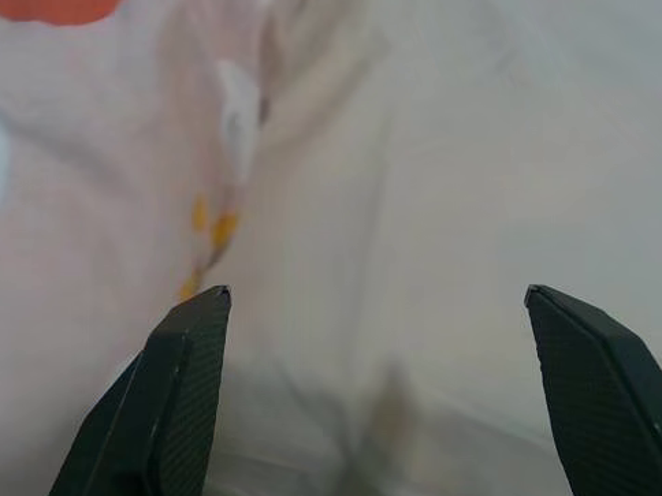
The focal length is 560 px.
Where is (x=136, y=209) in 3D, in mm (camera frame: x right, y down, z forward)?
(-52, -10, 147)

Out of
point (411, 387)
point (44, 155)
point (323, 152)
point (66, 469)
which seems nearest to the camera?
point (66, 469)

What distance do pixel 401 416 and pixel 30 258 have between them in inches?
4.84

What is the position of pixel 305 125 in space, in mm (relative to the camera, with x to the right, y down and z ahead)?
(-12, -59, 265)

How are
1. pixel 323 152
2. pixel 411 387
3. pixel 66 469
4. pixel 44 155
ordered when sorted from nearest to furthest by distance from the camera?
pixel 66 469 < pixel 44 155 < pixel 411 387 < pixel 323 152

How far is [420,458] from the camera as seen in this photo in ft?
0.609

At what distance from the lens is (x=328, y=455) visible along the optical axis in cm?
19.1

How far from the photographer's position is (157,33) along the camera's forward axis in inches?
6.34

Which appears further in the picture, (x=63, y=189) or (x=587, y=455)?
(x=63, y=189)

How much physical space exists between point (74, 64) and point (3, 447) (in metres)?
0.093

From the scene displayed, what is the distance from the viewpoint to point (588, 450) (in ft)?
0.280

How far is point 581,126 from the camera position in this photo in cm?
25.2

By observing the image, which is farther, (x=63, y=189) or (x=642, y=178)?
(x=642, y=178)

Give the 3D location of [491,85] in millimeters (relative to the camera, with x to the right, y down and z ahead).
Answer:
(80, -81, 275)

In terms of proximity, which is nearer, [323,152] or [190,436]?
[190,436]

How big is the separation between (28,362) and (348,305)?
0.111 metres

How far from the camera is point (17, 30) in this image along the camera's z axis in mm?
138

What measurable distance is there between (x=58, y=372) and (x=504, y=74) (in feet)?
0.803

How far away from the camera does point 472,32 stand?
0.305m

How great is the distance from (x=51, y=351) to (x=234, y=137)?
11.0cm

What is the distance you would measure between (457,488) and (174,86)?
155 millimetres

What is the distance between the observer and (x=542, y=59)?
0.937 feet

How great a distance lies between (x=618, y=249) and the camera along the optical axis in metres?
0.209
